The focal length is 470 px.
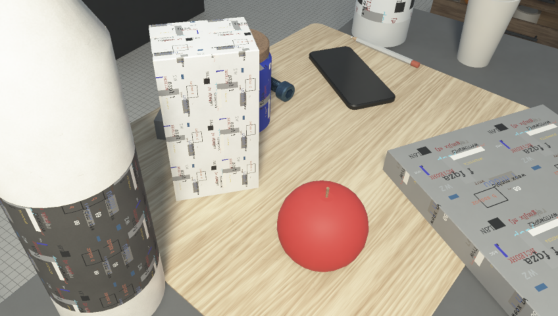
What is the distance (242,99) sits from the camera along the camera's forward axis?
0.419 meters

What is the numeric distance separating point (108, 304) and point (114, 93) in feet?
0.548

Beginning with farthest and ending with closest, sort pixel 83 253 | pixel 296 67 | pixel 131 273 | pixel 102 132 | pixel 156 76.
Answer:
pixel 296 67, pixel 156 76, pixel 131 273, pixel 83 253, pixel 102 132

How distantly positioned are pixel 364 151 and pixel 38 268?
35.9 centimetres

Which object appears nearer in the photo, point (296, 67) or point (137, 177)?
point (137, 177)

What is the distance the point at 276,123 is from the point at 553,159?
31.0cm

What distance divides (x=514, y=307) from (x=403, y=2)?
0.459 metres

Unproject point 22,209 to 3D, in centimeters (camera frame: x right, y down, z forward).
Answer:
(-14.7, 3.0, 27.1)

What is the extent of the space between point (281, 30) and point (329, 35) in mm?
1354

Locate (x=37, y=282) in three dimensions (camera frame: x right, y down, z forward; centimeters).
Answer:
(-21.0, 10.8, 41.1)

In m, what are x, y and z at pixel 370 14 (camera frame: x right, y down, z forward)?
(0.136, -0.214, 0.707)

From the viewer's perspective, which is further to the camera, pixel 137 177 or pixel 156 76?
pixel 156 76

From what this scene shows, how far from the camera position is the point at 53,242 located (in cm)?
29.0

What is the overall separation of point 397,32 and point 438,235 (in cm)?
37.2

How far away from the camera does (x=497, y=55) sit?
73.0 centimetres

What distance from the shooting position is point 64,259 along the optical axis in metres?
0.302

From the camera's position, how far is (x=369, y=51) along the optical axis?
2.368 feet

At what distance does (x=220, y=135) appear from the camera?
0.440 metres

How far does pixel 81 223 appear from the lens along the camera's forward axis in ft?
0.933

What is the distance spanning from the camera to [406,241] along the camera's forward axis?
0.454 meters

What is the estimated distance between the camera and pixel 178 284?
0.412 metres

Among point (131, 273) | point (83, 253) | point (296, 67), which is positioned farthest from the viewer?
point (296, 67)
